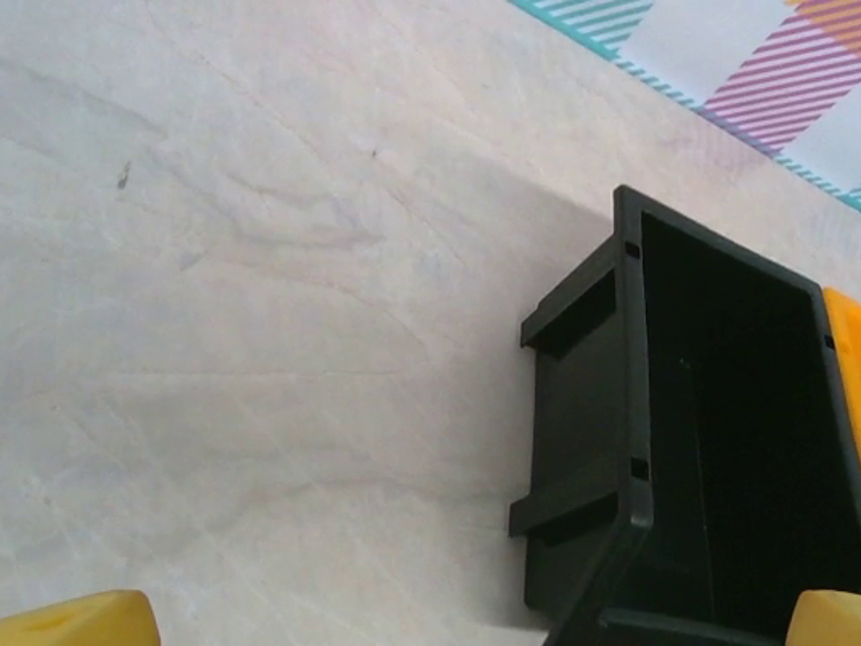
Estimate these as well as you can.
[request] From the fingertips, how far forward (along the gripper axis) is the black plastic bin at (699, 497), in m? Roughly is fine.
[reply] 0.18
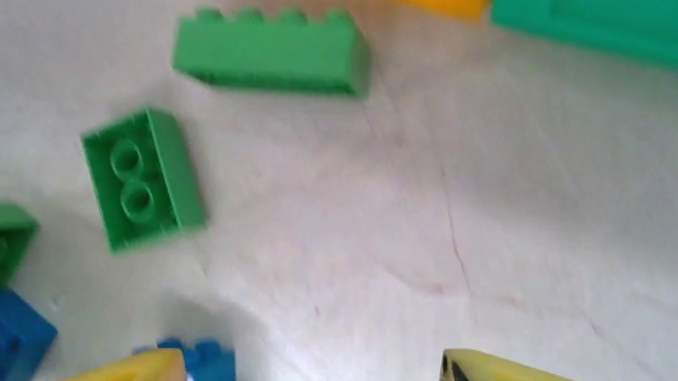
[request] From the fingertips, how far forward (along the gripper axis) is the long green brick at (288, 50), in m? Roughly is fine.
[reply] 0.11
